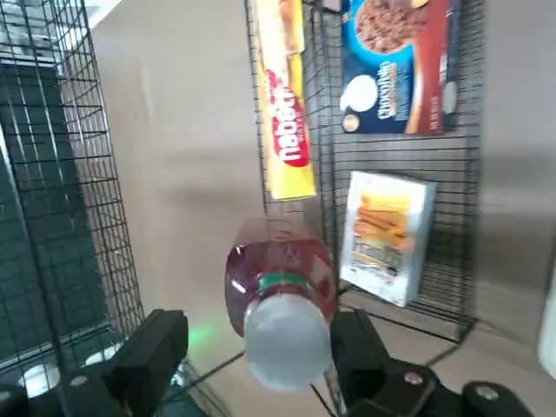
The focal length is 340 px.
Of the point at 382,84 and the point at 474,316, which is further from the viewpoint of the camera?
the point at 474,316

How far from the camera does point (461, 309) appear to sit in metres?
0.418

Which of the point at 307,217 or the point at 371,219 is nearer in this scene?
the point at 371,219

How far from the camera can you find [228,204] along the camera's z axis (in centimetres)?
73.3

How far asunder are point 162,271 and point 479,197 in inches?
36.47

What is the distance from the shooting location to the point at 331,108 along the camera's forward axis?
0.484m

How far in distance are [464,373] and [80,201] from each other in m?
1.620

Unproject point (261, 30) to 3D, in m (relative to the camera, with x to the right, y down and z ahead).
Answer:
(-0.016, -0.145, 0.267)

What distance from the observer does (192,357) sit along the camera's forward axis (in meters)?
1.025

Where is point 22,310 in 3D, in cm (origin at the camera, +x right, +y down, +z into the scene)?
(-111.7, 42.6, 143.9)

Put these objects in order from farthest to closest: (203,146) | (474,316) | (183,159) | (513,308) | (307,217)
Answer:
(183,159), (203,146), (307,217), (474,316), (513,308)

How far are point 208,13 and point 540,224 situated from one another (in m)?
0.651

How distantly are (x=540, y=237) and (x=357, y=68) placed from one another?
26.9 cm

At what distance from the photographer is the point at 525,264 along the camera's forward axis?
36.1 centimetres

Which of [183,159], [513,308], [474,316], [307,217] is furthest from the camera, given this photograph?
[183,159]

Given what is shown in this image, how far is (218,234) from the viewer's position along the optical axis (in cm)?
78.2

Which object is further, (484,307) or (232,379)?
(232,379)

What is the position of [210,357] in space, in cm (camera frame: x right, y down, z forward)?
(-19.7, 40.9, 93.9)

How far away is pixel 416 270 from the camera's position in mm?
417

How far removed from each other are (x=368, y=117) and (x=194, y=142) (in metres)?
0.490

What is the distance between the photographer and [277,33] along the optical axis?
26.2 cm

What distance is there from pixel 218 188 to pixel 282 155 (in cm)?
48.5

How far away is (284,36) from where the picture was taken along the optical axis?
0.263m
